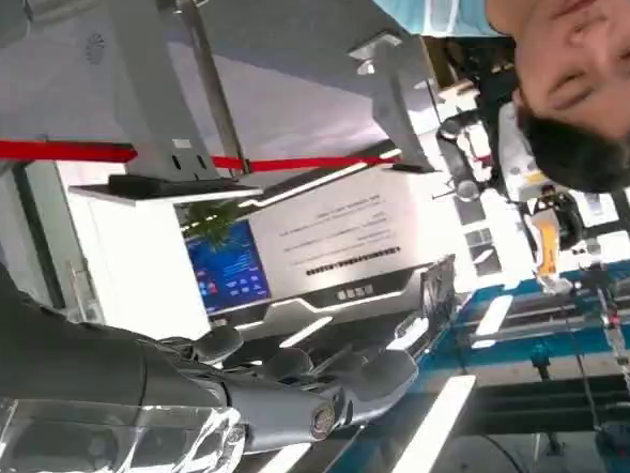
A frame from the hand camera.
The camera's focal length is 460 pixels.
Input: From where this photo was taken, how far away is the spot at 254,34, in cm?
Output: 265.1 centimetres.
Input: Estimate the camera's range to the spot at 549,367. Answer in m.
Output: 4.091 metres.
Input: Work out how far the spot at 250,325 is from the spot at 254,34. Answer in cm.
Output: 729.8 centimetres.
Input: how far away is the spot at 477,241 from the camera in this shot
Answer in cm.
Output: 732.3 centimetres.
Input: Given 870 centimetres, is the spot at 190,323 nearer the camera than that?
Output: Yes.
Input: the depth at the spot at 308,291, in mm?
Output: 8598 millimetres.
